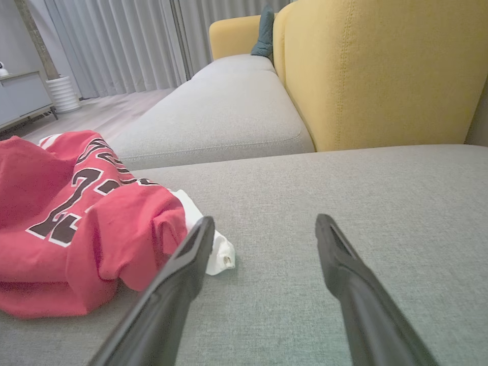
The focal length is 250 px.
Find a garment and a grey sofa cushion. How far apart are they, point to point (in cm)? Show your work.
Garment: pixel (79, 227), depth ≈ 17.8 cm
Grey sofa cushion: pixel (227, 118), depth ≈ 66.5 cm
Offset in the image plane ≈ 24.7 cm
Depth offset = 66.5 - 17.8 = 48.7 cm
Total distance = √(offset in the image plane² + depth offset²) = √(24.7² + 48.7²) = 54.6 cm
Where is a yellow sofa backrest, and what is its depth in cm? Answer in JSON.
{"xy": [384, 60], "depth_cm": 43.6}
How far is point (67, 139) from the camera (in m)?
0.312
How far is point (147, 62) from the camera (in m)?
3.284
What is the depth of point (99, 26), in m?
3.040
